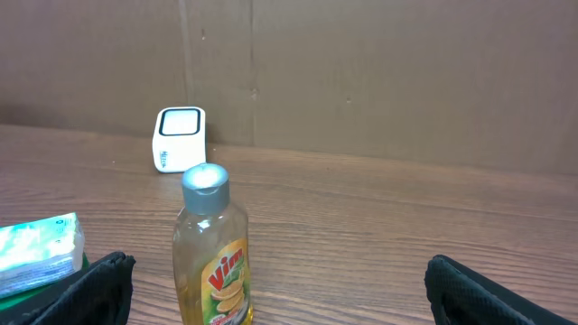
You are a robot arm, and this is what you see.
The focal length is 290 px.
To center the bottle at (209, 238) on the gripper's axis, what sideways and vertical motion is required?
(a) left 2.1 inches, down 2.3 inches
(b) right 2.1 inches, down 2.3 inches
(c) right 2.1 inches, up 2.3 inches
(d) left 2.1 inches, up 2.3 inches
(a) left 2.1 inches, down 2.3 inches
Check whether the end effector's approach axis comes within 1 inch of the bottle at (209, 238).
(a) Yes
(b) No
(b) No
